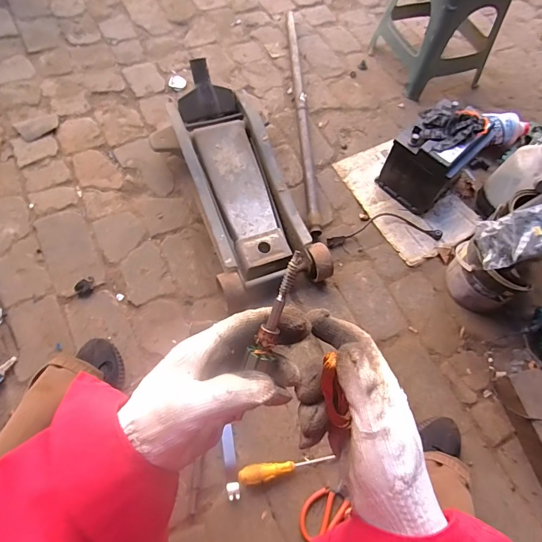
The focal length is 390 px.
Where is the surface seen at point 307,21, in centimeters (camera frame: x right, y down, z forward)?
(12.8, -86.2, 136.1)

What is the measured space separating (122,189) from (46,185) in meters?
0.187

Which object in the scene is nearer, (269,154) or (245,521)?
(245,521)

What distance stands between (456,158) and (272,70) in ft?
2.186

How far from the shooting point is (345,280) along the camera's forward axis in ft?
3.144

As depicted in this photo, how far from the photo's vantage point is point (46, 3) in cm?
129.7

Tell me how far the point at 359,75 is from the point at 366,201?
49.4 centimetres

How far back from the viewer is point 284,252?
0.892 meters

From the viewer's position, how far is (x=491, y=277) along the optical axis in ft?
2.681

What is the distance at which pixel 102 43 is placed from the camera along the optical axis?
124.8cm

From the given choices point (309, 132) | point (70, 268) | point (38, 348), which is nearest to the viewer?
point (38, 348)

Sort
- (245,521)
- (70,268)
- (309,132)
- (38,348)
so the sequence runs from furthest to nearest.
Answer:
1. (309,132)
2. (70,268)
3. (38,348)
4. (245,521)

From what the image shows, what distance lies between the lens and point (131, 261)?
925 mm

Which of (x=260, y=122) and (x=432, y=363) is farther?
(x=260, y=122)

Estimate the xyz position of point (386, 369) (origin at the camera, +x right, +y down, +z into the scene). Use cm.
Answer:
(8.8, 7.6, 29.6)

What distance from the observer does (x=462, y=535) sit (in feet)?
0.837

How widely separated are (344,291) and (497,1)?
0.894m

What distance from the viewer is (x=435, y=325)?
36.14 inches

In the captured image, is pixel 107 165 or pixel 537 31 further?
pixel 537 31

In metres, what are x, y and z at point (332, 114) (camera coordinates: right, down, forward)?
(0.189, -0.480, 1.201)

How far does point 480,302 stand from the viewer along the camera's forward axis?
0.919 m

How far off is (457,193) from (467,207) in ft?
0.174

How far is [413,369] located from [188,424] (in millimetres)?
751
